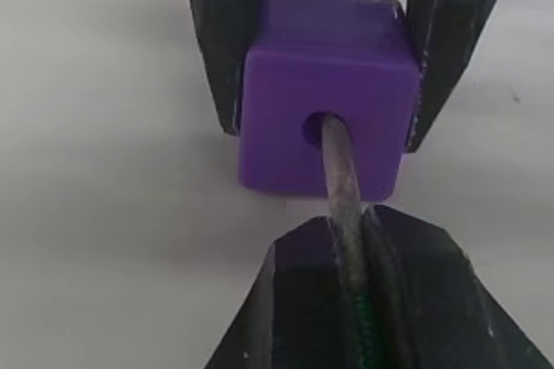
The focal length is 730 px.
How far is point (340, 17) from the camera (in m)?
0.124
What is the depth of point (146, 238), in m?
0.125
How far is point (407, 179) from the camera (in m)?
0.138
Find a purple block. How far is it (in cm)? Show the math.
Position in the image: (327, 91)
Edges: (242, 86), (416, 104)
Apparent size = sqrt((416 - 242)**2 + (104 - 86)**2) = 175 px
True size ~ 2.8 cm
Distance = focal length * true size / apparent size = 730 * 2.8 / 175 = 11.7 cm
